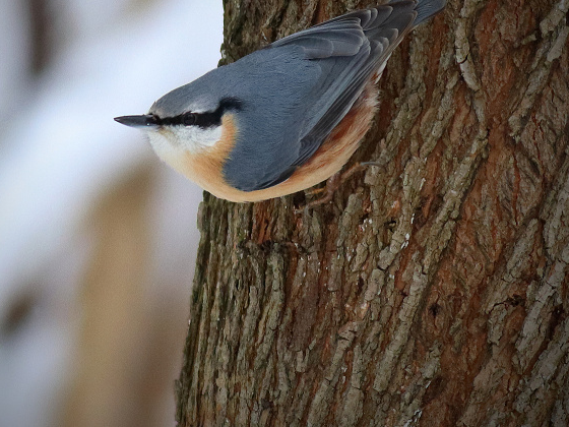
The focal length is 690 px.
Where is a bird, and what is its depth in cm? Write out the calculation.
Position in the image: (285, 104)
Edges: (175, 168), (443, 6)
Span in pixels = sqrt((443 - 175)^2 + (168 - 6)^2) = 313 px
Physical span: about 10.7 cm
Depth = focal length * physical span / span in pixels = 690 * 10.7 / 313 = 23.6 cm
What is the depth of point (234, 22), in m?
0.27
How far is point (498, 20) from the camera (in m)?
0.23
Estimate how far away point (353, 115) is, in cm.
23.7
